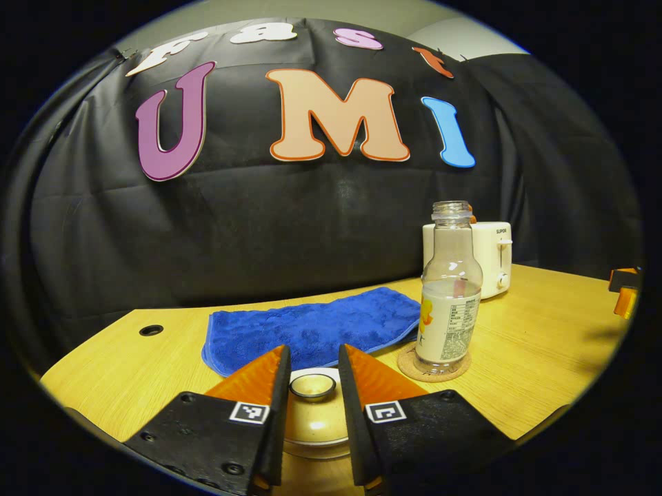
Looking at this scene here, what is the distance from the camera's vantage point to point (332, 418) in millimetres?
124

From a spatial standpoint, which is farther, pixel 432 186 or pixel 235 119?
pixel 432 186

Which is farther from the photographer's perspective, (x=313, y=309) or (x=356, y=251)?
(x=356, y=251)

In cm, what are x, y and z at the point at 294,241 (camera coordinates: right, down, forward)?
(-7.7, -1.6, 45.7)

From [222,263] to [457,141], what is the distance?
775mm

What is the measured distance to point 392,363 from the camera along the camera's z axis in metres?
0.215

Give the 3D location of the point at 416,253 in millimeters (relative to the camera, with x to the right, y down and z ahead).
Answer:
(227, 16, 550)

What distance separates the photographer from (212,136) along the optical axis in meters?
0.367

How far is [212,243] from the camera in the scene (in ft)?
1.340

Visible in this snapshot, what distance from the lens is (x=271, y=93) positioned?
38.7cm

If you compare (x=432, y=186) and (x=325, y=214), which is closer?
(x=325, y=214)

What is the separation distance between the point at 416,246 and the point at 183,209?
562 mm

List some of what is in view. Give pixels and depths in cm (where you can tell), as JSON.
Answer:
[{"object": "blue cloth", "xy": [314, 327], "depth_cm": 26.4}, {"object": "round cork coaster", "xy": [432, 377], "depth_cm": 17.4}, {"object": "water bottle", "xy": [449, 289]}, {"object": "teacup lid", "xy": [314, 406], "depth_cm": 13.7}]

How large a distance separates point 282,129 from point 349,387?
50.0 cm

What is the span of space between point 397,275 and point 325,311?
11.55 inches

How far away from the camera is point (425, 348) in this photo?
0.600 feet

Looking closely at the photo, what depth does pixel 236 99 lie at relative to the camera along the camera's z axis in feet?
1.200

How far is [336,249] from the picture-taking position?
0.486 metres
